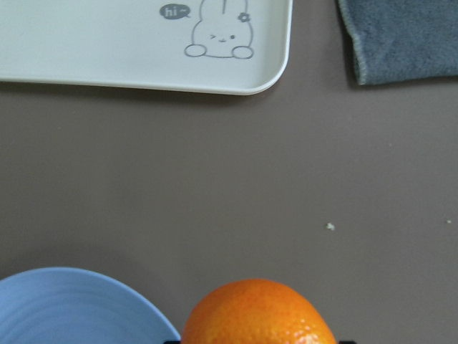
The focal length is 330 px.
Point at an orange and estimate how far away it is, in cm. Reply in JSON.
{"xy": [256, 311], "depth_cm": 13.3}
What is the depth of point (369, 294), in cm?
23.9
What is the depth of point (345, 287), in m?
0.24
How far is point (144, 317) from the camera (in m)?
0.23
